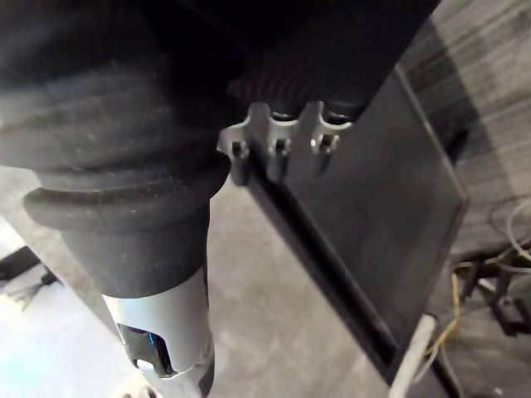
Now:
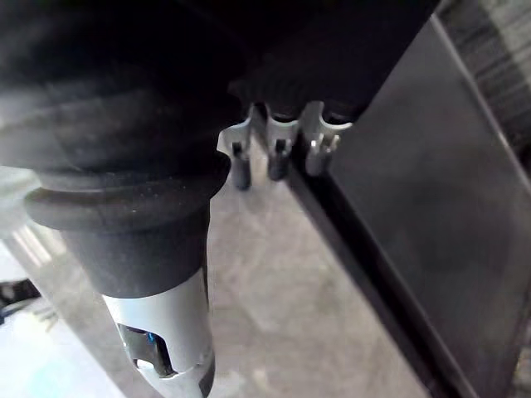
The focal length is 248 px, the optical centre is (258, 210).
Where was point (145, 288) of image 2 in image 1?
on the gripper
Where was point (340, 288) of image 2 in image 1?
[279, 249]
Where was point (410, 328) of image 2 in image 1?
[336, 280]
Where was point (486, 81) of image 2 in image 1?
[422, 74]
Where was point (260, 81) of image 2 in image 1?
on the gripper
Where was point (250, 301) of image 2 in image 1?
hidden
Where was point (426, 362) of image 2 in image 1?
[349, 306]
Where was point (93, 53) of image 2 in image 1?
on the gripper
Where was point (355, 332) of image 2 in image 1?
[290, 282]
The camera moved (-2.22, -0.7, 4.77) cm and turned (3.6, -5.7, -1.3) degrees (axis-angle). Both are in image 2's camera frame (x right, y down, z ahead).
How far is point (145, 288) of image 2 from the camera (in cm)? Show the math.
In image 1: it moves with the camera, so can't triangulate
Depth: about 6.1 cm
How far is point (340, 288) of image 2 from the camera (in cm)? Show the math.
In image 1: (279, 249)
Lens distortion: small
Corrected for the turn = (279, 249) rotated by (-3.6, 5.7, 1.3) degrees = (303, 267)
Disparity in x = 303 - 340 = -37 px
Pixels from centre = 303 - 258 = 45 px
Depth = (focal length * move right - pixels from centre * move ahead) / disparity = (248 * (-2.22) - 45 * 4.77) / (-37) = (-550.56 - 214.65) / (-37) = -765.21 / (-37) = 20.7 cm
